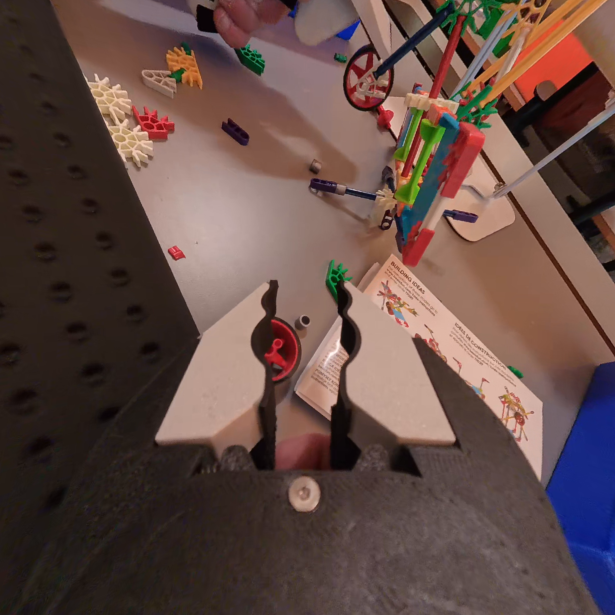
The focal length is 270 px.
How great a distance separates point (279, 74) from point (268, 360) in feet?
1.00

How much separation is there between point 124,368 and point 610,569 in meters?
0.31

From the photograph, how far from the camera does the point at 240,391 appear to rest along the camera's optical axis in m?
0.07

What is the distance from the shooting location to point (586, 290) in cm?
42.3

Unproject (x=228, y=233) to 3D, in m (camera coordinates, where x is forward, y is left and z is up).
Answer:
(0.196, 0.058, 0.054)

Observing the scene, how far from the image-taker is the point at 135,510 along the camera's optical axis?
50mm

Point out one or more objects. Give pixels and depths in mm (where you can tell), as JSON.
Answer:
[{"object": "printed booklet", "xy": [437, 335], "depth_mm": 225}, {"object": "green connector", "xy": [335, 274]}, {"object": "small grey spacer", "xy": [302, 323], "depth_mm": 186}, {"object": "red-hubbed wheel", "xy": [282, 352], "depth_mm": 173}]

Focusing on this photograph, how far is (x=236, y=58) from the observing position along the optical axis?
26.6 centimetres

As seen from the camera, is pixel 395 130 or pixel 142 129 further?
pixel 395 130

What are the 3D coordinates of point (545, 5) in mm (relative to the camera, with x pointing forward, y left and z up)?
(148, -130, 166)

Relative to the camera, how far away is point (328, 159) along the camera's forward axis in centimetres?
27.2

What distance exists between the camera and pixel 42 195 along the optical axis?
0.14 m

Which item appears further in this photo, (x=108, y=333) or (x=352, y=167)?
(x=352, y=167)

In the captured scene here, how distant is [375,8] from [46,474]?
325 millimetres

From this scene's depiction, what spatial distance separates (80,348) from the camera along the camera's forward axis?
4.77 inches

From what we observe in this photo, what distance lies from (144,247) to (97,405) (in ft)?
0.28

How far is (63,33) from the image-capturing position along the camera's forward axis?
0.18m

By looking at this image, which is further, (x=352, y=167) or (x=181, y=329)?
(x=352, y=167)
